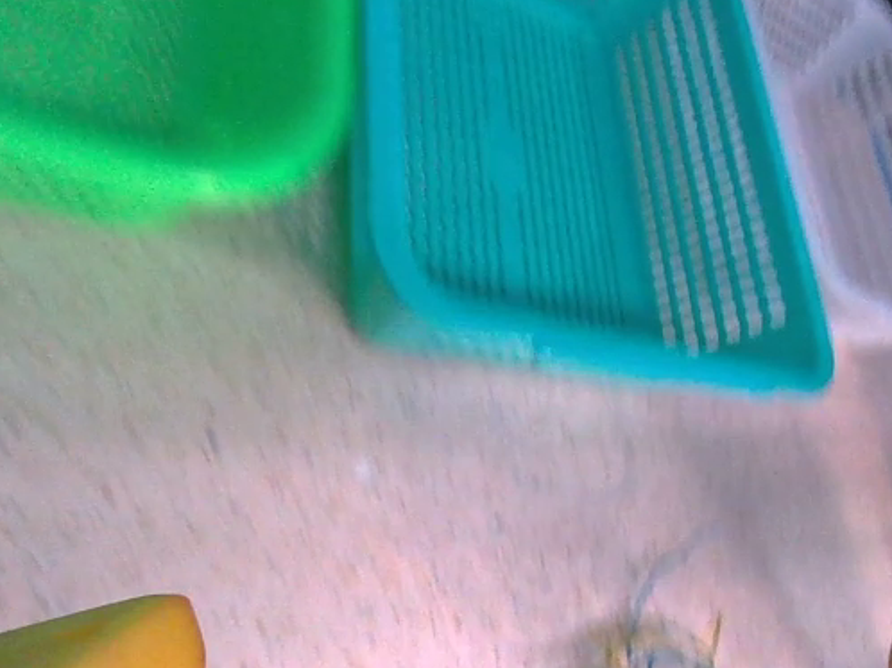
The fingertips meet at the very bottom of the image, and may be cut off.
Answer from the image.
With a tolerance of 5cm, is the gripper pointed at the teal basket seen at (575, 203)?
Yes
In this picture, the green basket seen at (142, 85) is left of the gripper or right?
I'm going with left.
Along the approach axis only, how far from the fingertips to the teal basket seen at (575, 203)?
Looks like 38.1cm.
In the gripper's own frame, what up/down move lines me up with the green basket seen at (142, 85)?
Shift 5.1cm up.
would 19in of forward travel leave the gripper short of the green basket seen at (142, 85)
No
